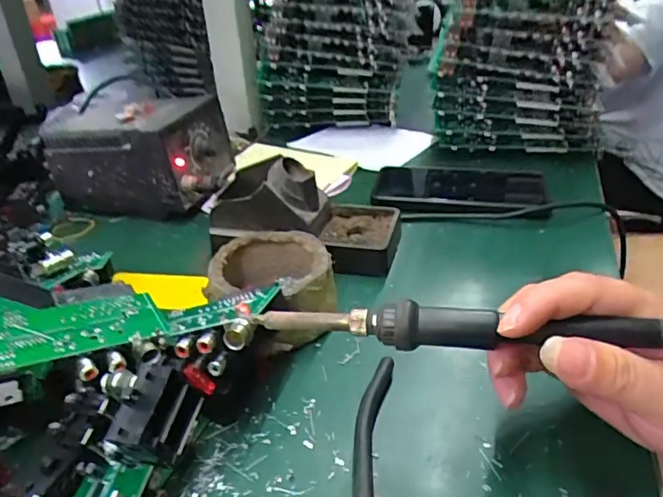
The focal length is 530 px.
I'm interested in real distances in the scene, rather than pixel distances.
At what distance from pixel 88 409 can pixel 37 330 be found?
52 millimetres

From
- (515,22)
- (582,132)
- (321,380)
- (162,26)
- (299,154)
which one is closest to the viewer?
(321,380)

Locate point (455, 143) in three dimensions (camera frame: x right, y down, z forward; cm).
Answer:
(13.9, -11.8, 59.0)

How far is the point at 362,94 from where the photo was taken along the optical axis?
0.655 m

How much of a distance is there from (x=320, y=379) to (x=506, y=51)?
0.374 meters

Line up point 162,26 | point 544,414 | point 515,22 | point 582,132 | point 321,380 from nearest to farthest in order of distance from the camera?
point 544,414 → point 321,380 → point 515,22 → point 582,132 → point 162,26

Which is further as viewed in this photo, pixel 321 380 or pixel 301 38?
pixel 301 38

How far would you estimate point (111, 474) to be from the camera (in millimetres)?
235

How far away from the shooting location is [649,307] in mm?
229

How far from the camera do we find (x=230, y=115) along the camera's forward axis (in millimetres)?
669

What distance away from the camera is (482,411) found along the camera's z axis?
0.960 ft

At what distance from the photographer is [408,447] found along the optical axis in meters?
0.276

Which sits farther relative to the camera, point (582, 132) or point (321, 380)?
point (582, 132)

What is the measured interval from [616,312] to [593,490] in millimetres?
90

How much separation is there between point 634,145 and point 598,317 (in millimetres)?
963

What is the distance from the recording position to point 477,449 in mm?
272

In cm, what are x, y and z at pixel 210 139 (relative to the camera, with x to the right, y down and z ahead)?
(-12.4, -11.3, 54.0)

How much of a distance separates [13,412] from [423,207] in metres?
0.353

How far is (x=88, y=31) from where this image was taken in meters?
1.182

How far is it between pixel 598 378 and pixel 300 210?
0.259m

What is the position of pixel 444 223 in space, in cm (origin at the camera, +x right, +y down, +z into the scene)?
(10.2, -2.2, 47.1)

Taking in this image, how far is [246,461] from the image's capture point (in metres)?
0.276
